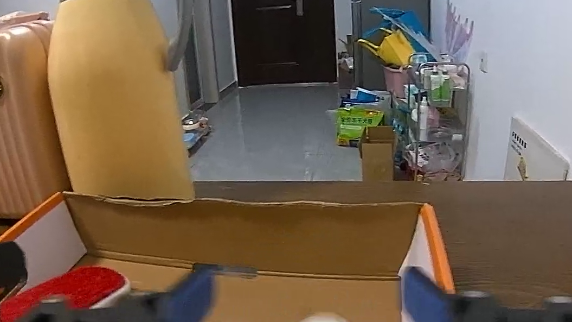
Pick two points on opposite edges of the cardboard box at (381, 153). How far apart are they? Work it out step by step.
Physical span ≈ 17.3 cm
Opposite edges: (360, 153), (394, 153)
Span in the image = 394 - 360 = 34 px
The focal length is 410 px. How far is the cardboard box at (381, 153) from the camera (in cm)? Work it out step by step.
Distance from the camera = focal length × physical span / span in the image = 410 × 17.3 / 34 = 208.6 cm
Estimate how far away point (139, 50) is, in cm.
34.7
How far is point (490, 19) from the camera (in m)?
1.433
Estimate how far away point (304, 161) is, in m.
2.666
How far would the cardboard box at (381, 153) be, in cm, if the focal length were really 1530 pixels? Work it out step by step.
Distance from the camera = focal length × physical span / span in the image = 1530 × 17.3 / 34 = 778.5 cm
